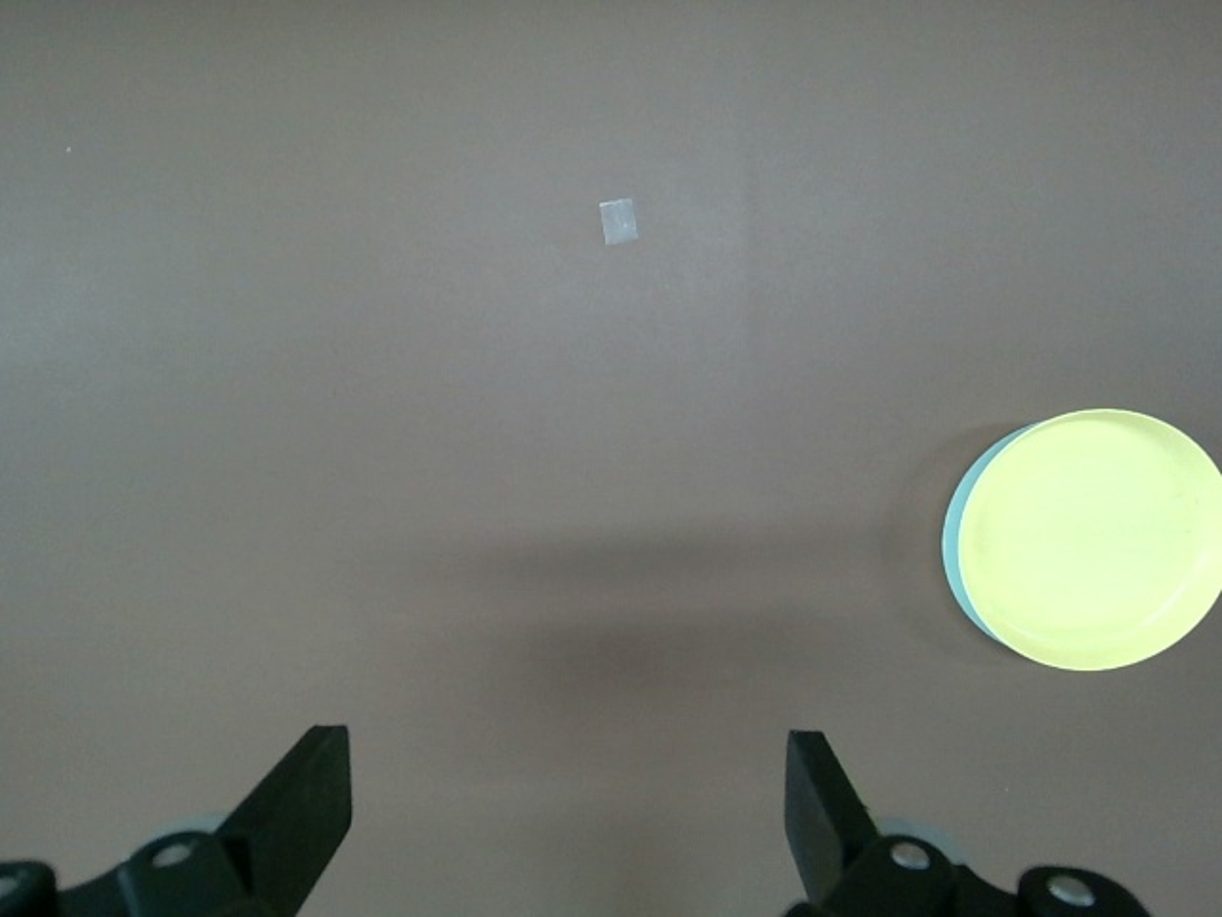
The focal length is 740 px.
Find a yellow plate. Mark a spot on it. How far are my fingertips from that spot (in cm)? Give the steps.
Where the fingertips would meet: at (570, 746), depth ≈ 16.4 cm
Yellow plate: at (1093, 516), depth ≈ 52.8 cm
Ahead = object depth − fingertip depth = 52.8 − 16.4 = 36.4 cm
Right of the fingertips ≈ 35.3 cm
Down from the fingertips ≈ -2.6 cm
Straight-line distance = √(ahead² + right² + down²) = √(36.4² + 35.3² + (-2.6)²) = 50.8 cm
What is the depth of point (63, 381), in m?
0.573
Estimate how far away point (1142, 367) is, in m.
0.523
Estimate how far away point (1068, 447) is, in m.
0.520
